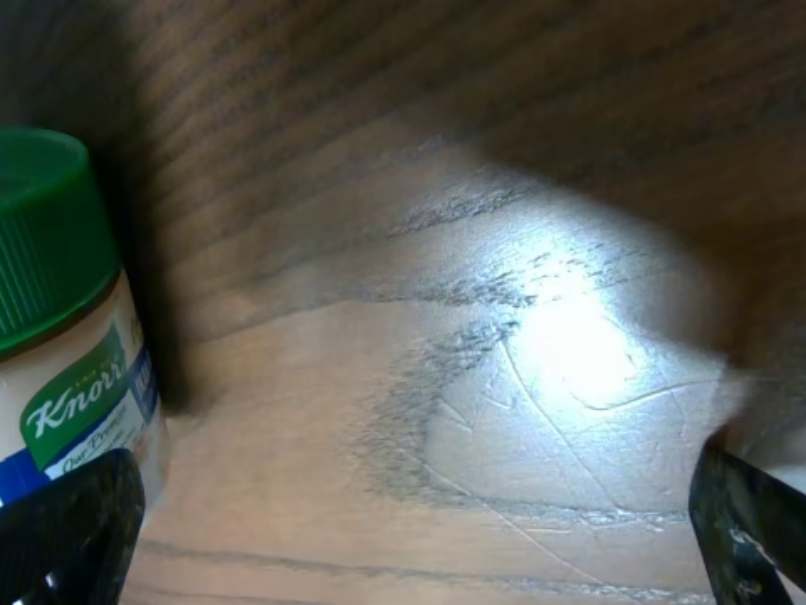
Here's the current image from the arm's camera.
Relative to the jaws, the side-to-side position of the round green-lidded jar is 0.062 meters left.
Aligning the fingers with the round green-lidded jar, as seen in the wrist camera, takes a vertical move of 0.023 meters up.
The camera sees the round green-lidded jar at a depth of 0.085 meters.
